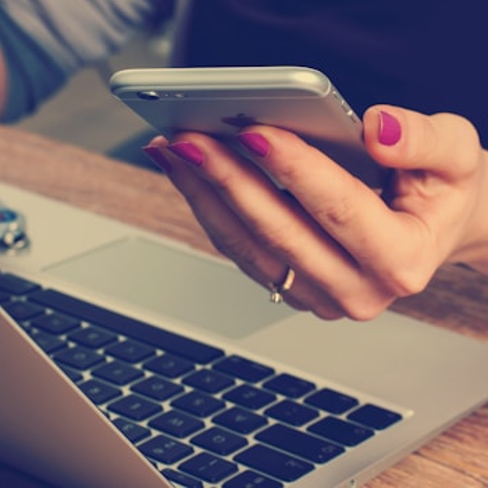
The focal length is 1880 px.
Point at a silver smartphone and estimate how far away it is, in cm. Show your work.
Location: (249, 106)
Edge pixels: (110, 81), (360, 128)
Apparent span = sqrt((360 - 110)^2 + (128 - 81)^2) = 254 px
True span ≈ 7.7 cm
Distance from the camera = focal length * true span / apparent span = 1880 * 7.7 / 254 = 57.0 cm
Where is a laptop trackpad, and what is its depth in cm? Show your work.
Location: (174, 285)
Edge pixels: (46, 269), (288, 316)
Apparent span = sqrt((288 - 46)^2 + (316 - 269)^2) = 247 px
True span ≈ 9.4 cm
Distance from the camera = focal length * true span / apparent span = 1880 * 9.4 / 247 = 71.5 cm
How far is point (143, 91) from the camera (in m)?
0.57
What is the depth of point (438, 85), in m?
0.91
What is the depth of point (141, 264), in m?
0.73
